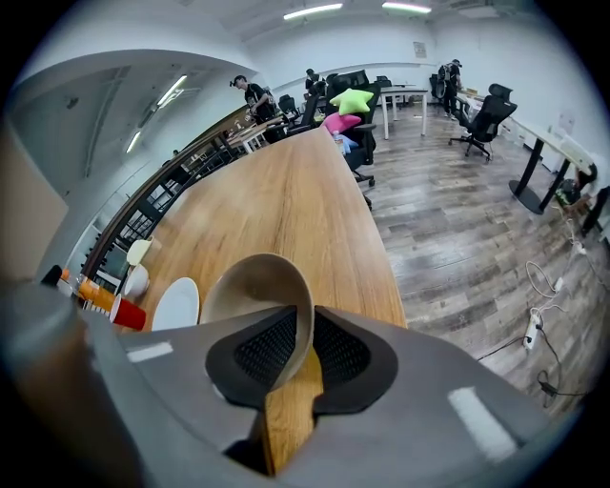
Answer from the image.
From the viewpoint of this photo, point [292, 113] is 3.875 m away.
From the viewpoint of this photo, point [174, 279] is 0.253 m away.
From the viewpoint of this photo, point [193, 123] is 3.807 m away.
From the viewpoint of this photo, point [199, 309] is 0.183 m away.
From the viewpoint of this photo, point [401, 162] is 1.475 m away.
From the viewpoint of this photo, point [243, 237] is 0.252 m away.
